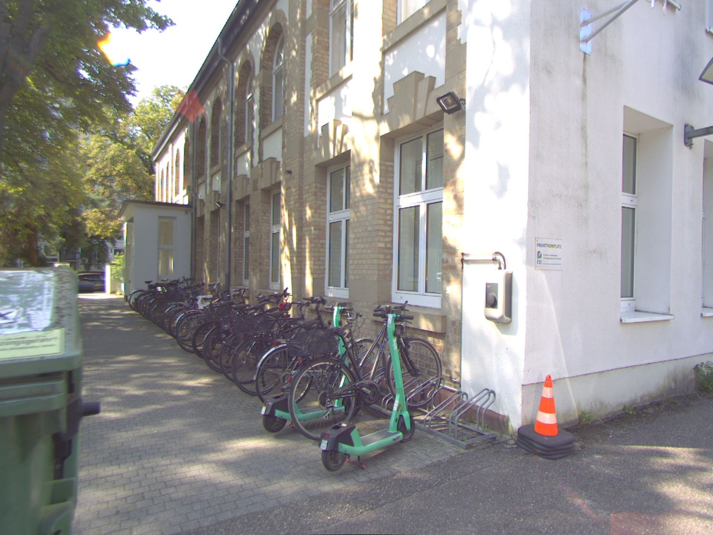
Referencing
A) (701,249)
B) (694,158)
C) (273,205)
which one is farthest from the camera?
(273,205)

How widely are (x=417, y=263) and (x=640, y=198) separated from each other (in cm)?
298

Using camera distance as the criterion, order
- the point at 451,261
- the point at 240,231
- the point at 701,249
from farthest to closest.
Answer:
the point at 240,231
the point at 701,249
the point at 451,261

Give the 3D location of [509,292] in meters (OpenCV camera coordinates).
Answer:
(1.41, 0.22, 4.04)

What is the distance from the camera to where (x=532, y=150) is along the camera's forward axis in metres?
3.99

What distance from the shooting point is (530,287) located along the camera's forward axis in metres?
4.02

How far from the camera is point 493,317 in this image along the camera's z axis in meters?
4.19

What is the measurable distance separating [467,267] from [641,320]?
7.77 feet

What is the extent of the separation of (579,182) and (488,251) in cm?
117

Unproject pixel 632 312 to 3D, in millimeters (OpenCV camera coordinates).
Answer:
(3582, 561, 5667)

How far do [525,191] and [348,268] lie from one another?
3.24 m

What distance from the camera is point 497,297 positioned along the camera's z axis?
4.01 m

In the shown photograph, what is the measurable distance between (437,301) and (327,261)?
3330 millimetres

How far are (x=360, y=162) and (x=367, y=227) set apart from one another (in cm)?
95

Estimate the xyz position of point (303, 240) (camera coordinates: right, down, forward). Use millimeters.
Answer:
(-978, -483, 8122)

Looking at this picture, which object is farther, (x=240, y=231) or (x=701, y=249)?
(x=240, y=231)

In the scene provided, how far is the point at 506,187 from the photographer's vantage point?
4.09 m

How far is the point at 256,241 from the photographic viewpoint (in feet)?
34.1

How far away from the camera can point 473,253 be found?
4.47 metres

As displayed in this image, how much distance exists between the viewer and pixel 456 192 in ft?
15.7

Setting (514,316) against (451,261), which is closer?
(514,316)

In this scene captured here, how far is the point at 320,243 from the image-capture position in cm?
805

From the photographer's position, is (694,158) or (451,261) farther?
(694,158)
